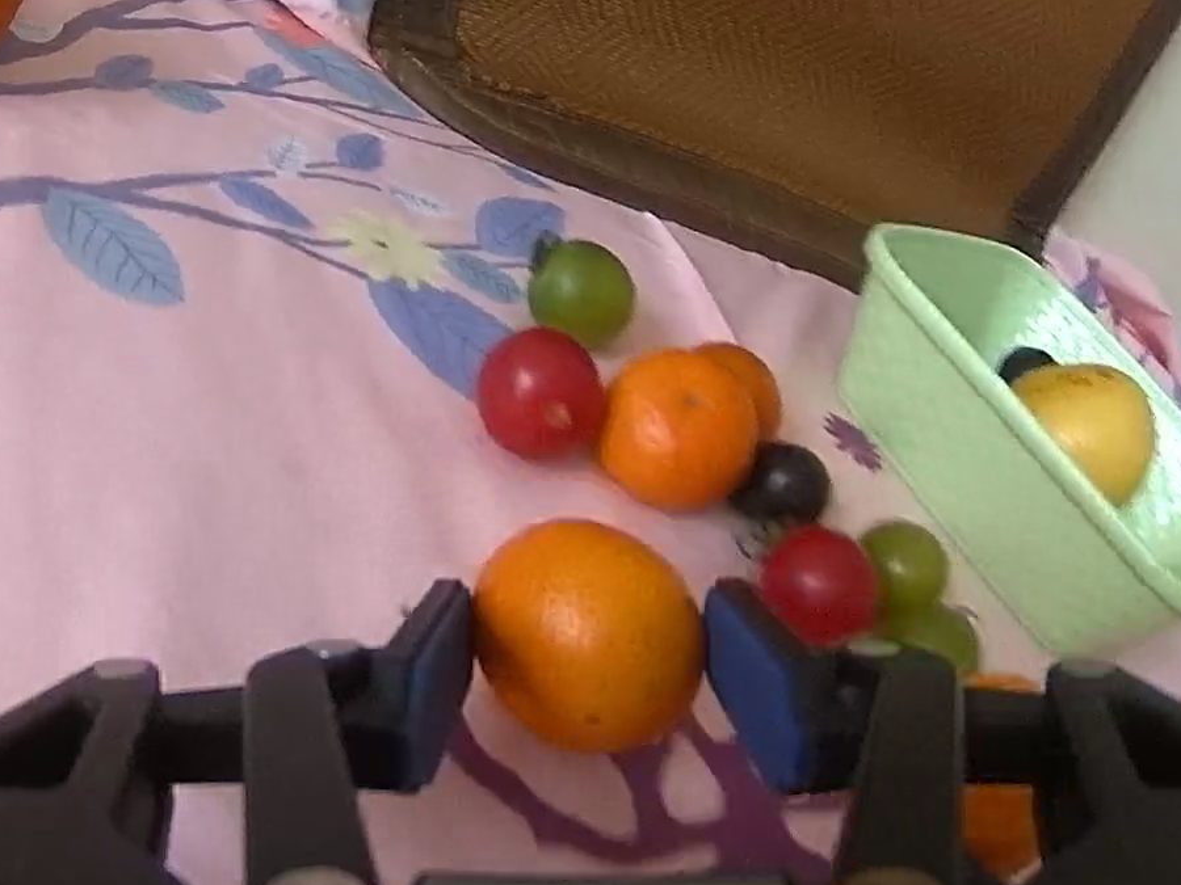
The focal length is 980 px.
**How wide is the red fruit at pixel 538,388, so I know how far to open the claw? No need to be exact. Say it as you would aloud.**
Three centimetres.

**distance from the light green basket at pixel 1092,577 to the red fruit at pixel 538,388? No need to be exact. Say it as you would aloud.**
Seventeen centimetres.

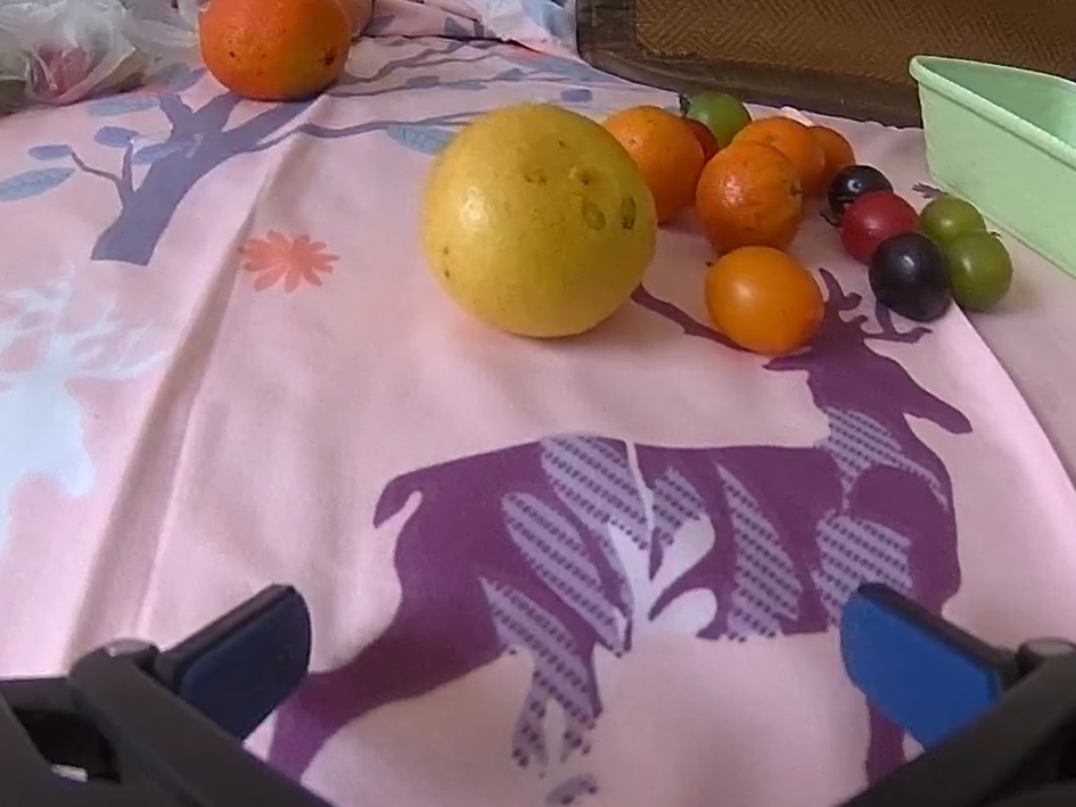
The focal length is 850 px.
**How wide is the large yellow grapefruit at pixel 538,216, so I know how far to open the claw? No need to be exact. Say it as you would aloud.**
Six centimetres.

**distance from the large yellow grapefruit at pixel 538,216 to the orange at pixel 746,200? No need to be exact. Say it as you would aloud.**
Nine centimetres.

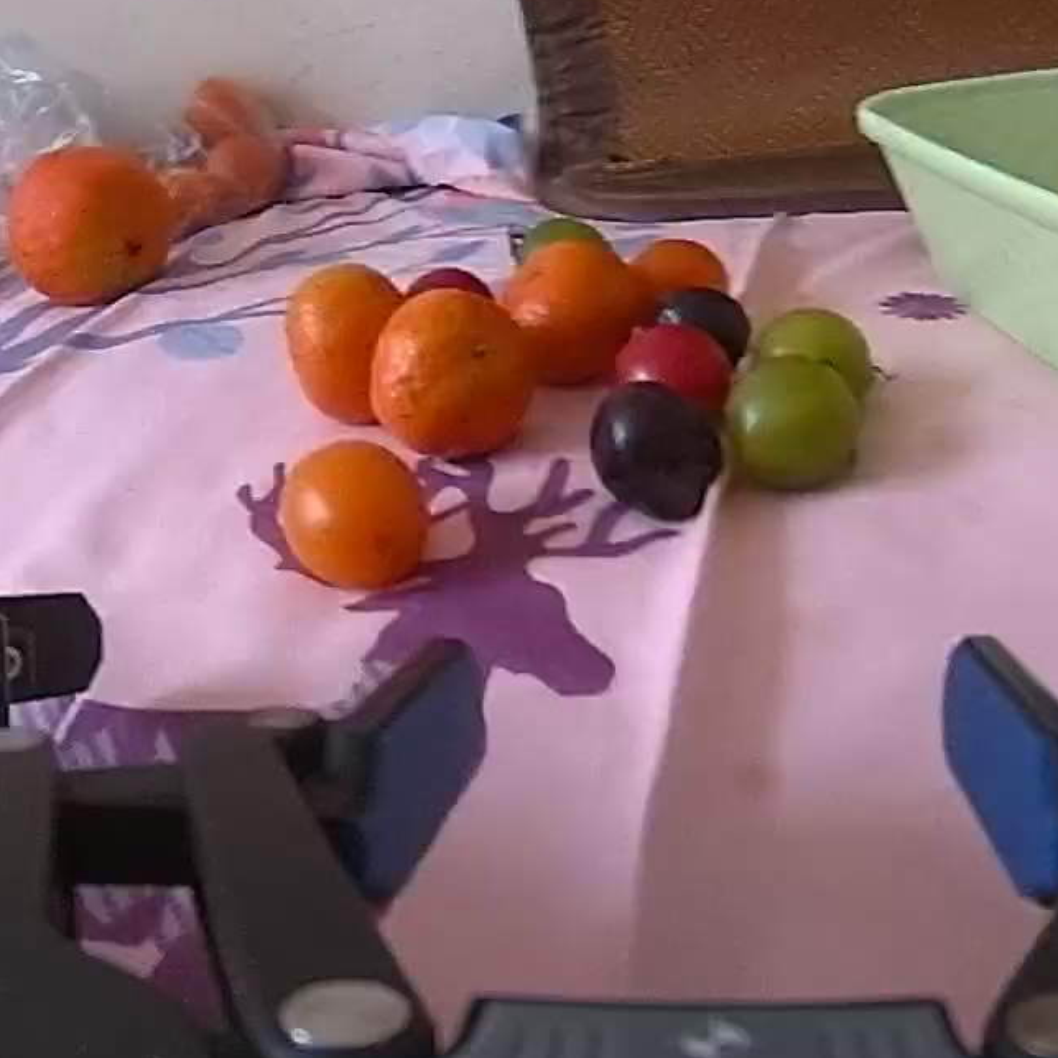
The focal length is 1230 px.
**How wide is the big orange at pixel 454,367, so I know how far to open the claw? No need to be exact. Say it as you would aloud.**
Four centimetres.

